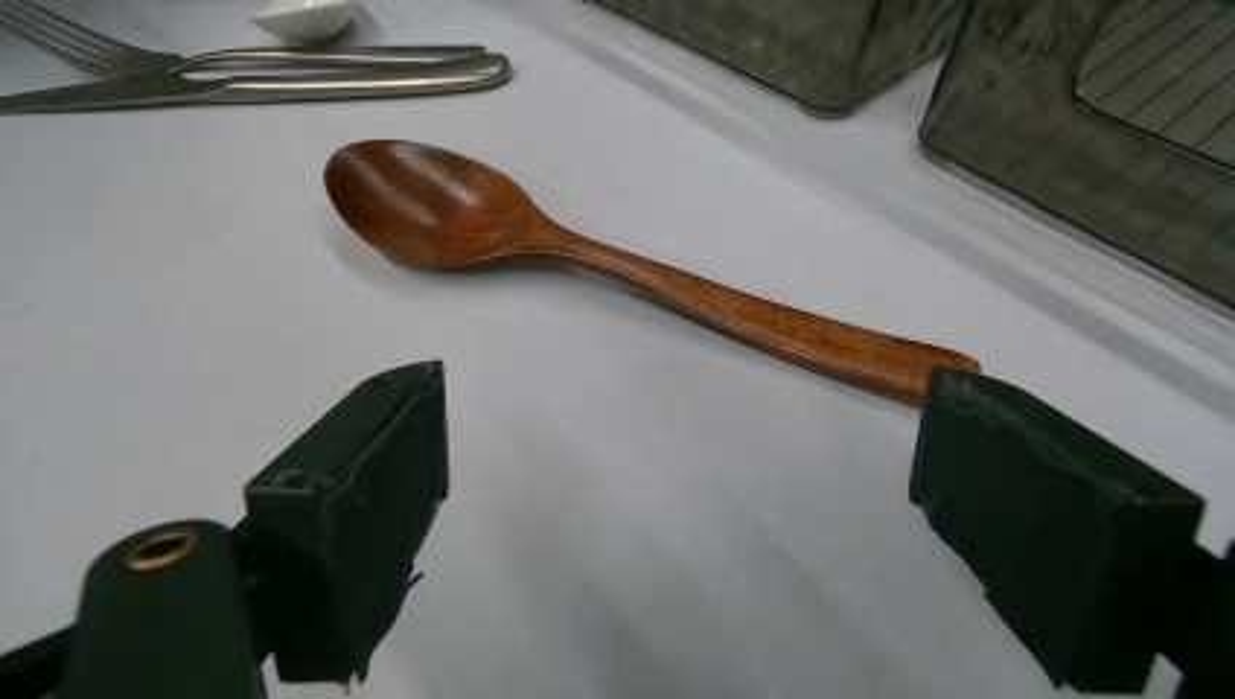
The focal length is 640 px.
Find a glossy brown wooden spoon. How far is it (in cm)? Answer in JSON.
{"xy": [426, 202], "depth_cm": 17.6}
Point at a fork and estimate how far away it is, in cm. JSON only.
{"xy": [106, 56], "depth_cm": 26.2}
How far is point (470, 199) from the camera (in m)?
0.177
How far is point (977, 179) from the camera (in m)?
0.189
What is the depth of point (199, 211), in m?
0.207
